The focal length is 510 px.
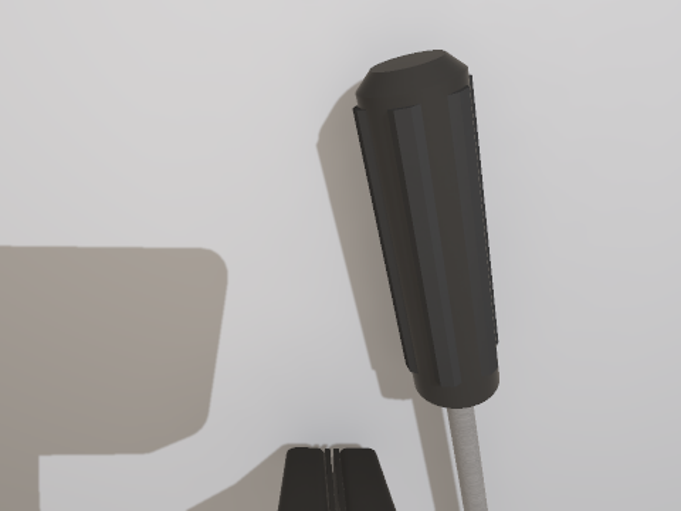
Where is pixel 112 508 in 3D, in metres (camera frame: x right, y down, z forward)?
(-0.063, 0.070, 0.137)

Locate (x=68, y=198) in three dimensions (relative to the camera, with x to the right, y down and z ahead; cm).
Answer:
(-5.4, -1.1, 9.6)

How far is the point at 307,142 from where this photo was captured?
98 mm

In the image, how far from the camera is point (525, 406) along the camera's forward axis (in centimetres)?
13.7

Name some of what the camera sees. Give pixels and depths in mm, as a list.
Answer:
- screwdriver (434, 237): 89 mm

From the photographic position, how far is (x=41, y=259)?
0.332 ft

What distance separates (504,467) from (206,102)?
0.124 metres

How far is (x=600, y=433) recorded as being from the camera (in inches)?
5.70

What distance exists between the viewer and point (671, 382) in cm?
13.9

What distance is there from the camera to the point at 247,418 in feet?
0.418

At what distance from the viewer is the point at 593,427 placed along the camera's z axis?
143 millimetres

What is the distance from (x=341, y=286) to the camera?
4.46 inches
